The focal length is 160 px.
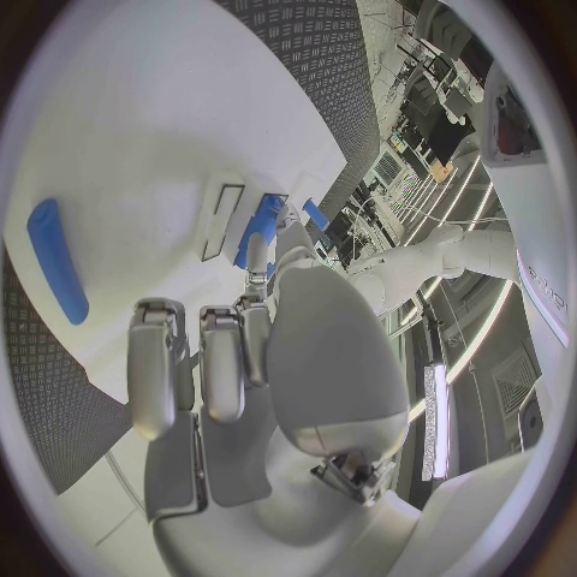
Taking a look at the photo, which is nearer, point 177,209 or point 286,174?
point 177,209

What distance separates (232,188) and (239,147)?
2.3cm

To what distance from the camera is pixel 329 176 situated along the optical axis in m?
0.245

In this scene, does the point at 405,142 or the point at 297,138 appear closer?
the point at 297,138

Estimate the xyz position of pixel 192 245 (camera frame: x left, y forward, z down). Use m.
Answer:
(0.070, 0.112, -0.026)

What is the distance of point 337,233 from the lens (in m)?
1.723

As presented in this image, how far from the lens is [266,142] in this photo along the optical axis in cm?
9.8

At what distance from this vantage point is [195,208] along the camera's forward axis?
0.091 metres

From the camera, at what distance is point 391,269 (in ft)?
1.065

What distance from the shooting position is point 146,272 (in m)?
0.086

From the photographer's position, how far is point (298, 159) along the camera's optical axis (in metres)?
0.143

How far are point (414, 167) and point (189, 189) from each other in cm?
383.1

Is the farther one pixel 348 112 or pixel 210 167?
pixel 348 112

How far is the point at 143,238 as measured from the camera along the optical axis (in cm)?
7.1

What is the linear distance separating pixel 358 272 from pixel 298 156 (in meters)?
0.265

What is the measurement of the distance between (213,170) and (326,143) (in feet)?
0.480

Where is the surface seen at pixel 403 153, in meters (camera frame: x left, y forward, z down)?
(-2.355, 2.232, -2.111)

